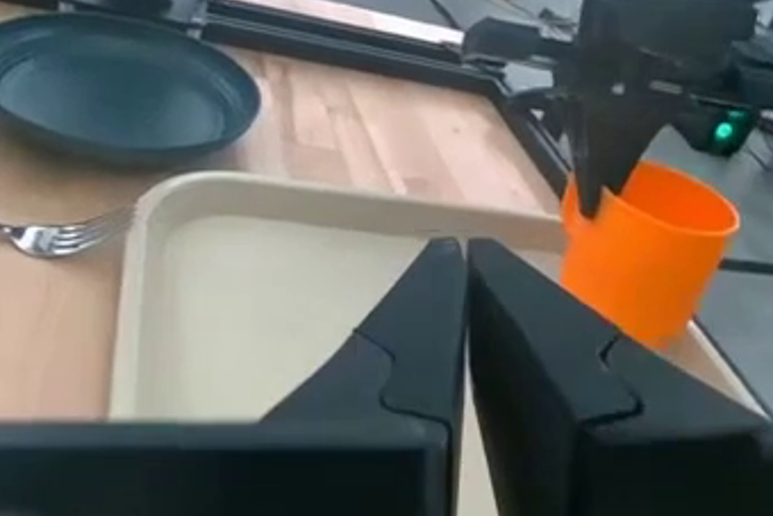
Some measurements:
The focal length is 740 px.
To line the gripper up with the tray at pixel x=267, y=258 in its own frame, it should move 8.7 cm left and 15.2 cm down.
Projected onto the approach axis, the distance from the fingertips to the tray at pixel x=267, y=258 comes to 29.7 cm.
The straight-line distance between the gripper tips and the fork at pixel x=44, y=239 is 34.9 cm.
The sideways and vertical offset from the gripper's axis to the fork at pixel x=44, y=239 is 19.9 cm left and 12.2 cm down.
